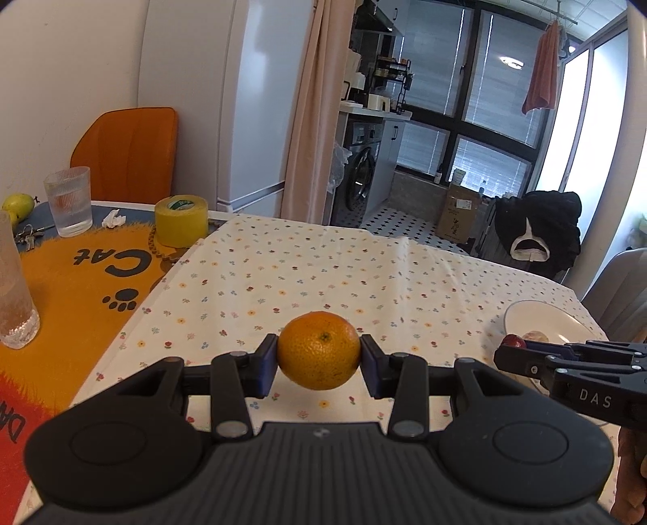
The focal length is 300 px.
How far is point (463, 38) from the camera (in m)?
1.890
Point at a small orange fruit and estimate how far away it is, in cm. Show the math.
Location: (318, 350)
Edges: (277, 350), (360, 350)
Apparent span = 360 − 277 = 83 px
Actual span ≈ 3.8 cm
Distance from the camera = focal length × actual span / apparent span = 300 × 3.8 / 83 = 13.7 cm
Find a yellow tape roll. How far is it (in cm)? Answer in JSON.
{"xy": [180, 215], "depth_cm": 36.8}
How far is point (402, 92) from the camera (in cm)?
231.7
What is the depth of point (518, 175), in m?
2.229
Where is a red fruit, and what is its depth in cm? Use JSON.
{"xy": [510, 339], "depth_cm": 18.6}
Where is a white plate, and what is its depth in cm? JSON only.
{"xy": [524, 316], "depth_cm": 32.3}
